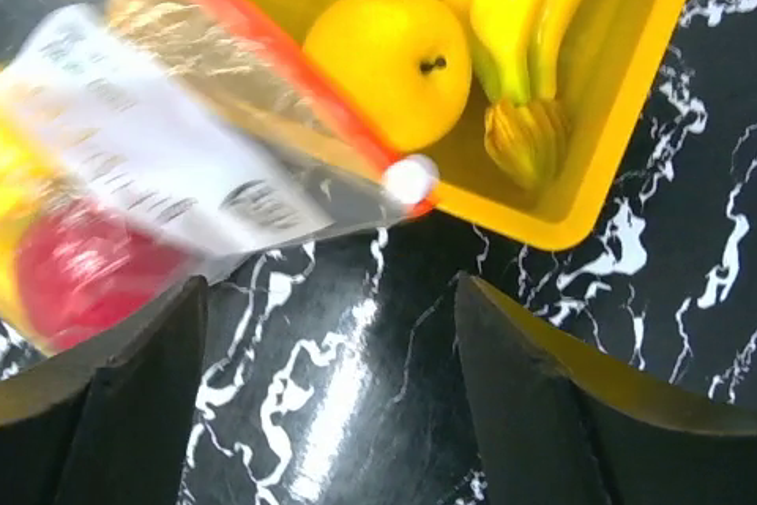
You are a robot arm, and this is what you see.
fingertip plane to the red fruit near column 87, row 270	6.0 centimeters
sideways offset of the red fruit near column 87, row 270 from fingertips	9.9 centimeters to the left
